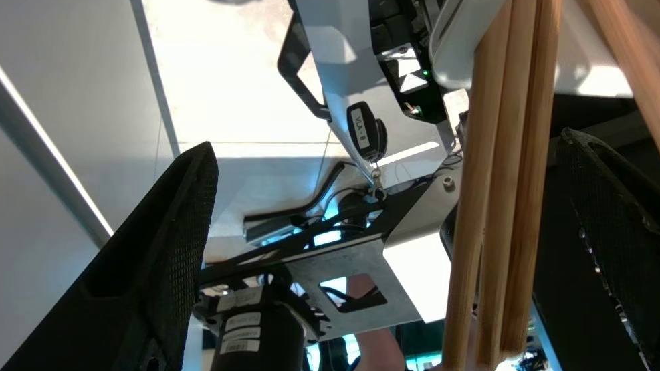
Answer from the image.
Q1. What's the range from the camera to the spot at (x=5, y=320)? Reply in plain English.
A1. The spot at (x=5, y=320) sits about 30.7 cm away.

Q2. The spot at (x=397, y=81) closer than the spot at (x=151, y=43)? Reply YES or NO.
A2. YES

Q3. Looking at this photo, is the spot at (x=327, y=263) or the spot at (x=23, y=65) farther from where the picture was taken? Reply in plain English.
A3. The spot at (x=327, y=263) is the farther one.

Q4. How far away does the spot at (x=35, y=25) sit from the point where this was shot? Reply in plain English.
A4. Somewhere near 34.1 cm.

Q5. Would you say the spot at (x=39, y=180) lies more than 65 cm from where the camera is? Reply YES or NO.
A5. NO

